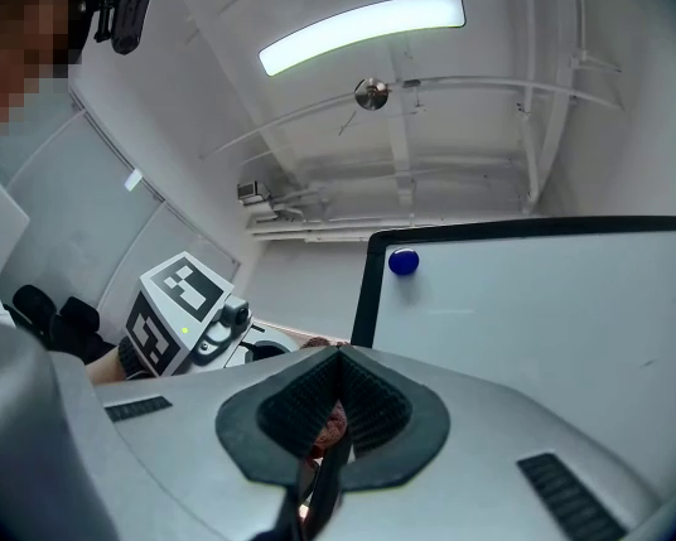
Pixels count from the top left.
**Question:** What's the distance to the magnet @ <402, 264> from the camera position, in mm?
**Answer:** ~178 mm

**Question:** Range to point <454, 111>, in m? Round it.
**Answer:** ~1.24 m

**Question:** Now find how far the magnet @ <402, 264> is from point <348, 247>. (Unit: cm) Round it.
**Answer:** ~208 cm

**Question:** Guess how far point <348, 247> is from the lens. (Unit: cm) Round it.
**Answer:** ~224 cm

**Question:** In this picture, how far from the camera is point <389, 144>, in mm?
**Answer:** ~1777 mm

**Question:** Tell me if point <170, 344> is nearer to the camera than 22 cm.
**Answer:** Yes

